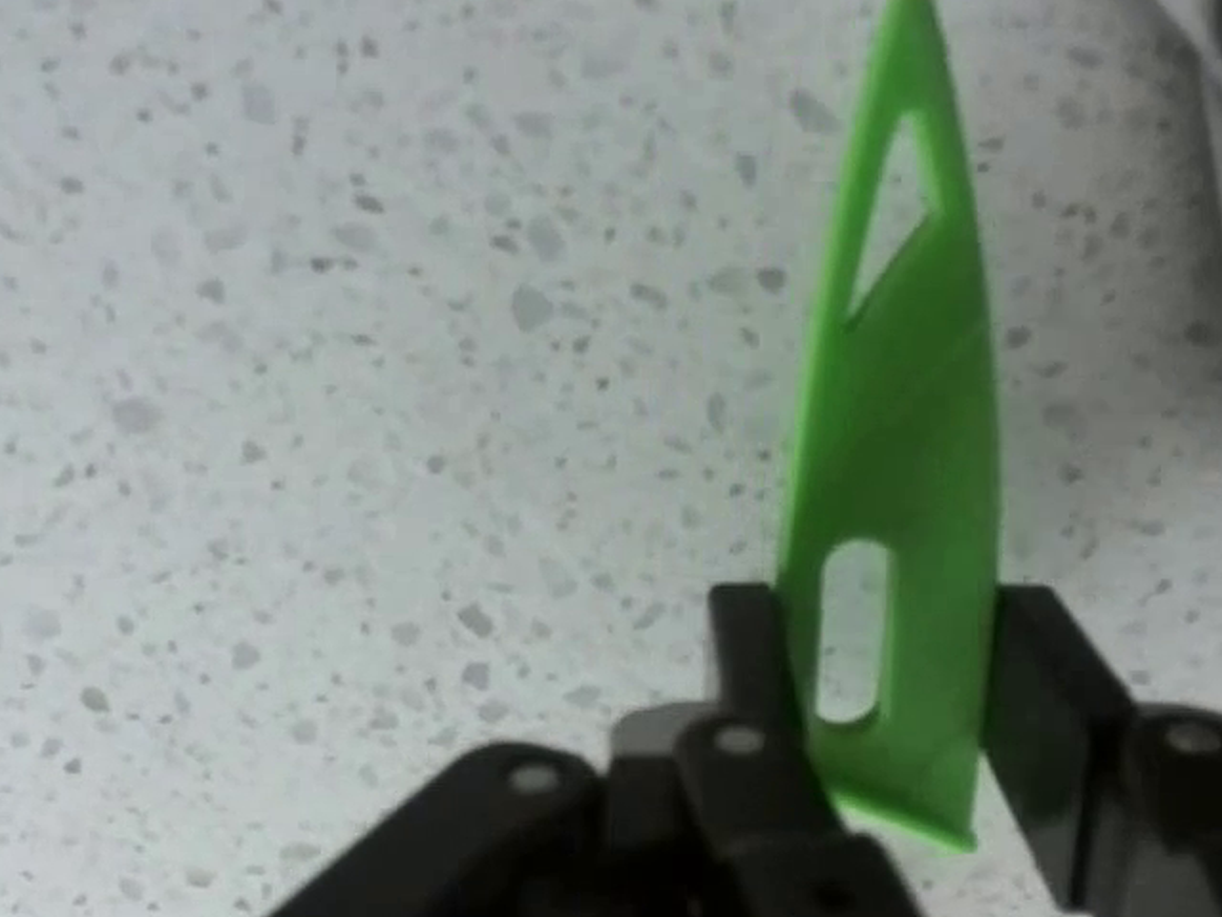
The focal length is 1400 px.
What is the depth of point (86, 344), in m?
0.17
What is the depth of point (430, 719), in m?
0.19
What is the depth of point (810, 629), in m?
0.16
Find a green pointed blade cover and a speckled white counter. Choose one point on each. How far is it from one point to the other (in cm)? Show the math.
Green pointed blade cover: pixel (917, 417), depth: about 15.5 cm
Speckled white counter: pixel (308, 417), depth: about 17.3 cm
Gap in the image plane: about 7.1 cm
Depth gap = 17.3 - 15.5 = 1.8 cm
Straight-line distance = sqrt(gap in the image plane^2 + depth gap^2) = sqrt(7.1^2 + 1.8^2) = 7.3 cm
